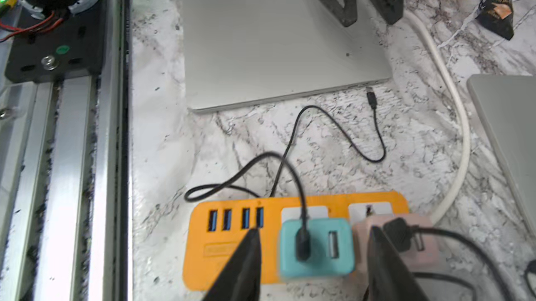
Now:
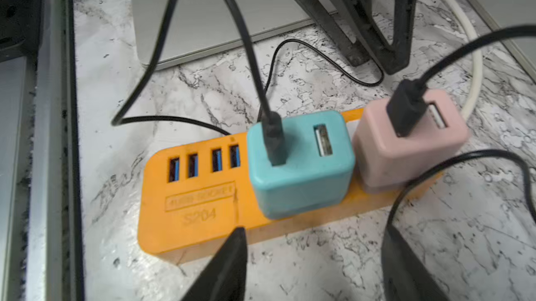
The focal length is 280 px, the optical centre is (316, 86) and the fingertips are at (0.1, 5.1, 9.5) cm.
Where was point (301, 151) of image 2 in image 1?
[318, 252]
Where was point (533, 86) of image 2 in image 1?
[506, 188]
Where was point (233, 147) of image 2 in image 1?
[259, 209]
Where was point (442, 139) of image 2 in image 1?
[419, 260]
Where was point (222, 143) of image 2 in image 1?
[251, 204]
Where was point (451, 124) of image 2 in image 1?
[427, 248]
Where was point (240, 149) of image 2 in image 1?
[264, 212]
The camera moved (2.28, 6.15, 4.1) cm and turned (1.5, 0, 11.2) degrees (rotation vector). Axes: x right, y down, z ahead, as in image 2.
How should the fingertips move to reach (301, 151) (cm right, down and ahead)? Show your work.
Same point in image 1: (318, 252)
Lens distortion: small, but non-square pixels can throw off triangulation
Depth ≈ 10.7 cm
Right of the camera ≈ -0.6 cm
Down from the camera ≈ 2.3 cm
From the fingertips = (right, down, depth) - fingertips = (-0.6, 2.3, 10.7) - (0.1, 5.1, 9.5) = (-0.7, -2.8, 1.2) cm
Between the fingers? no
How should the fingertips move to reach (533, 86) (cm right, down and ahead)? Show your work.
Same point in image 1: (506, 188)
Lens distortion: small, but non-square pixels can throw off triangulation
Depth ≈ 23.0 cm
Right of the camera = (x - centre x) · depth / focal length = (533 - 316) · 23.0 / 280 = 17.8 cm
Down from the camera = (y - centre y) · depth / focal length = (86 - 86) · 23.0 / 280 = 0.0 cm
From the fingertips = (right, down, depth) - fingertips = (17.8, 0.0, 23.0) - (0.1, 5.1, 9.5) = (17.7, -5.1, 13.5) cm
Between the fingers? no
